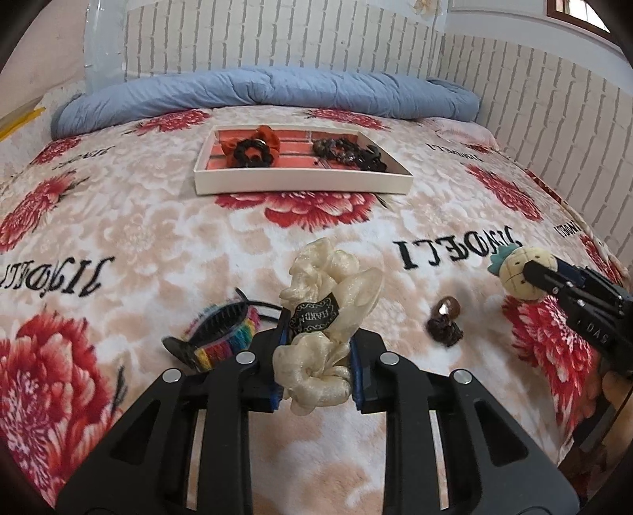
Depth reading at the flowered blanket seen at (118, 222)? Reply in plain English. That's 23.3cm.
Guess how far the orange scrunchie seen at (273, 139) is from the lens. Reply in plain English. Maybe 36.8cm.
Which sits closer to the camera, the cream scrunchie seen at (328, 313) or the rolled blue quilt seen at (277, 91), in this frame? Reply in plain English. The cream scrunchie is closer.
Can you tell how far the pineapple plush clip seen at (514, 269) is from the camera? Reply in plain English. I'd estimate 16.6cm.
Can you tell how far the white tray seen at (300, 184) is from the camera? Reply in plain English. Roughly 32.1cm from the viewpoint.
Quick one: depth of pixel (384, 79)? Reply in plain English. 85.2cm.
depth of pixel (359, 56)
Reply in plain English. 101.9cm or so.
